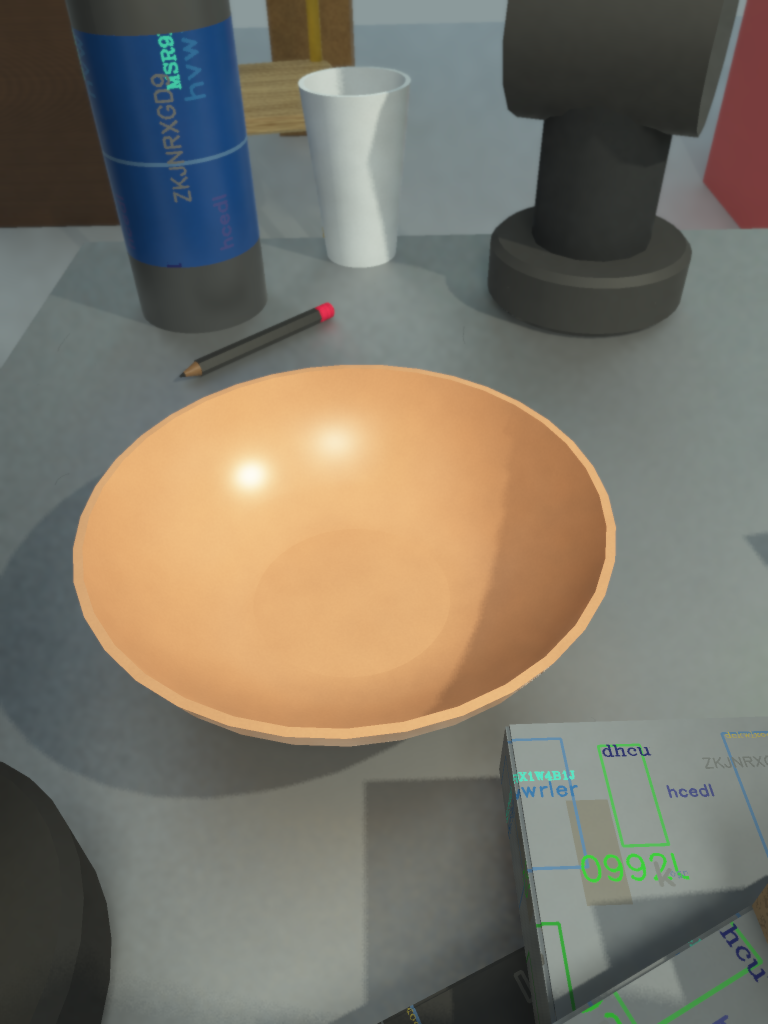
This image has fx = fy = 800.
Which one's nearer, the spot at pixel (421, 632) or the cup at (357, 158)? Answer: The spot at pixel (421, 632), it seems.
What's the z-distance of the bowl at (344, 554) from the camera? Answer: The depth is 318 millimeters.
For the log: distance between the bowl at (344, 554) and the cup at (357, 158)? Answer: That's roughly 267 millimeters.
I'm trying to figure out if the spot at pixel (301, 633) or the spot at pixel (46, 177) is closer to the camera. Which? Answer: the spot at pixel (301, 633)
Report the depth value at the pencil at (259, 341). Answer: 437 millimeters from the camera.
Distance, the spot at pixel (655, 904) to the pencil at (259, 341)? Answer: Around 343 millimeters.
